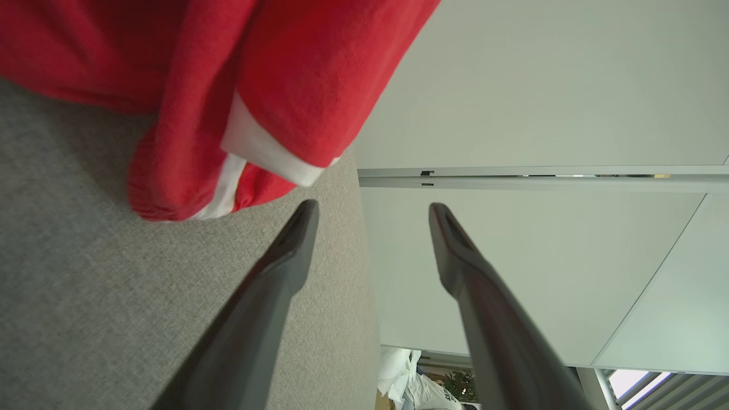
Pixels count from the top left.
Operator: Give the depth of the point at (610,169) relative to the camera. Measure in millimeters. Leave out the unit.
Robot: 627
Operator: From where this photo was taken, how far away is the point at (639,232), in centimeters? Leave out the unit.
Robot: 70.6
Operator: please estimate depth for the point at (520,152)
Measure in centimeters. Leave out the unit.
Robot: 66.2
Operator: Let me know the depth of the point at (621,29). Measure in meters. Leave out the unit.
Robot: 0.463
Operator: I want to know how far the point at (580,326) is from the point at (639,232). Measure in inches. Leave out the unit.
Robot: 17.3
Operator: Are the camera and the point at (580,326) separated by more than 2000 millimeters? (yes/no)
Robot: No
